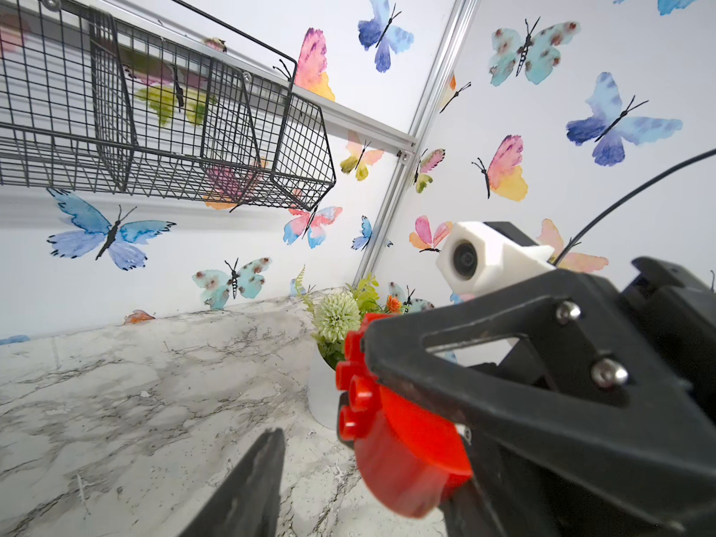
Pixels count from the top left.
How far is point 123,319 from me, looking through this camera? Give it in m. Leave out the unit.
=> 0.479
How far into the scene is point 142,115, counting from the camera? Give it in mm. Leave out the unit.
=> 366
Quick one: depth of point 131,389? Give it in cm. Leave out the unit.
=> 40.0
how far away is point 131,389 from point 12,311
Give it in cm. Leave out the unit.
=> 17.1
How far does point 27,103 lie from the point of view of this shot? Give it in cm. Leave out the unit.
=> 30.2
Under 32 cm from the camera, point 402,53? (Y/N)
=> N.
